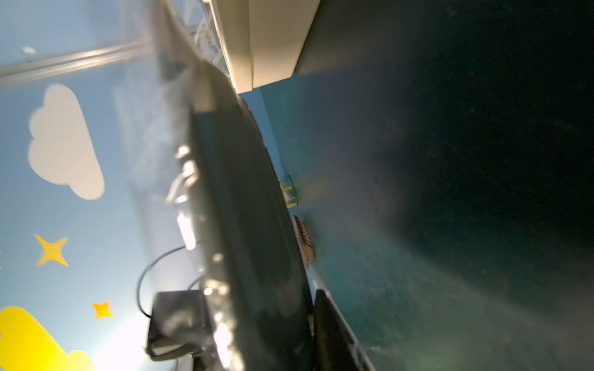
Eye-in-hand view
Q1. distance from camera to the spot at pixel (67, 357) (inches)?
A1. 26.7 in.

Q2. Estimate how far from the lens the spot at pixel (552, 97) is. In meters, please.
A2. 0.067 m.

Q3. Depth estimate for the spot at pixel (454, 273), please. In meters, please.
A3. 0.123 m.

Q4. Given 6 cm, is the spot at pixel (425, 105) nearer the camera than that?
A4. No.

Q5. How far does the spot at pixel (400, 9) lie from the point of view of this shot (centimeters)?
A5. 10.9 cm.

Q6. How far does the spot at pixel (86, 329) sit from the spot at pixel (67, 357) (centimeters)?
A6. 8.9 cm.

